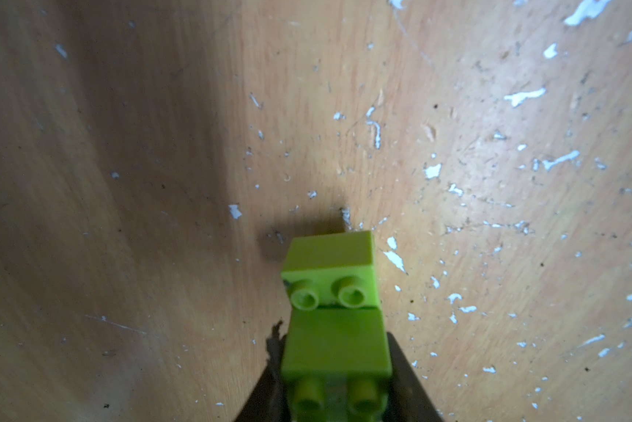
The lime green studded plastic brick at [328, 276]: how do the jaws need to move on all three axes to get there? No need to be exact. left: 0 centimeters, up: 3 centimeters, back: 0 centimeters
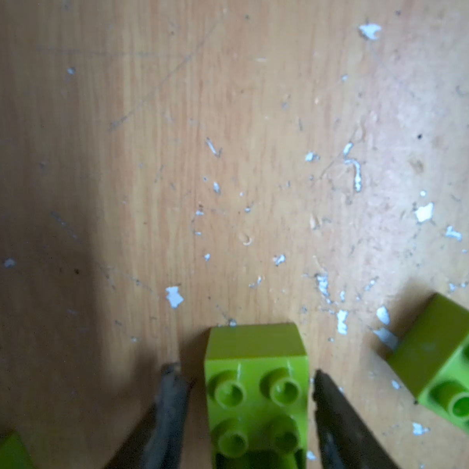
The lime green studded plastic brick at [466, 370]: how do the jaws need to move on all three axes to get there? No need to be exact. right: 7 centimeters, up: 2 centimeters, back: 1 centimeter
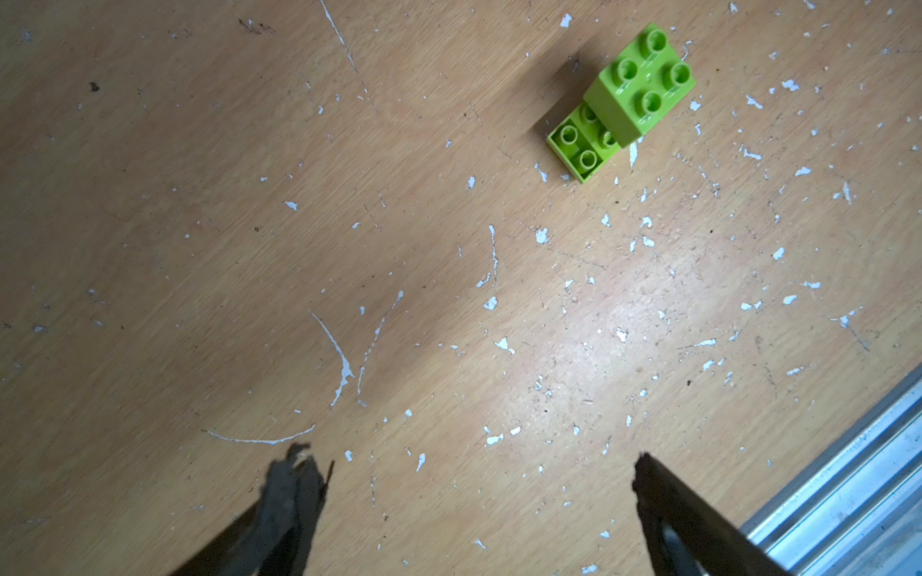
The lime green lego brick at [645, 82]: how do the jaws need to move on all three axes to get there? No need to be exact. right: 7 centimeters, up: 10 centimeters, forward: 10 centimeters
